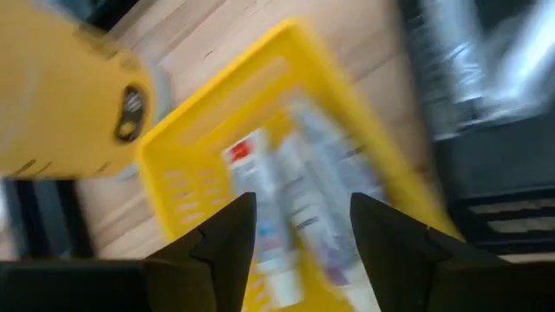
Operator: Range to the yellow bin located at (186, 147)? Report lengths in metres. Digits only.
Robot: 0.166
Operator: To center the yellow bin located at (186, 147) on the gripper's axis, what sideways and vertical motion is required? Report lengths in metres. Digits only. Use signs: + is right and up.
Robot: -0.065, +0.005
